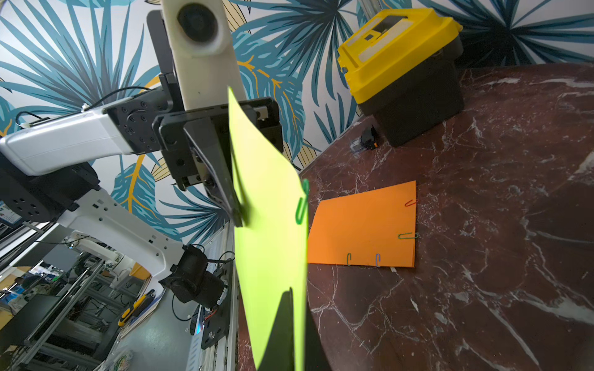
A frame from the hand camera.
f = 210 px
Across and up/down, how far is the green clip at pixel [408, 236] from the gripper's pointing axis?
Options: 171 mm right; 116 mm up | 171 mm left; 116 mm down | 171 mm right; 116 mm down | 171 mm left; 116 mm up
171 mm right; 116 mm down
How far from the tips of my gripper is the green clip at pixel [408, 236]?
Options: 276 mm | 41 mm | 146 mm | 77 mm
276 mm
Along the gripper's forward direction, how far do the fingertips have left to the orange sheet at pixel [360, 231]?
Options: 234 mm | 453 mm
234 mm
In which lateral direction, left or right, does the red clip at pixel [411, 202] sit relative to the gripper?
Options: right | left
right
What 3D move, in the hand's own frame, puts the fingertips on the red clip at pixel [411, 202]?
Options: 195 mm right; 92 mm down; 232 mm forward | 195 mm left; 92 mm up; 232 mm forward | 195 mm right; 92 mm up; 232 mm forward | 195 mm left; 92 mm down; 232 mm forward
195 mm right; 92 mm down; 232 mm forward
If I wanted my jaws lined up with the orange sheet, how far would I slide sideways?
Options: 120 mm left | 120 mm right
120 mm right
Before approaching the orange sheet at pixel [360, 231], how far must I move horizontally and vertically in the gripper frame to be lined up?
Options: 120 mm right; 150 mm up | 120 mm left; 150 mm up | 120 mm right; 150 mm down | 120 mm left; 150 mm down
120 mm right; 150 mm down
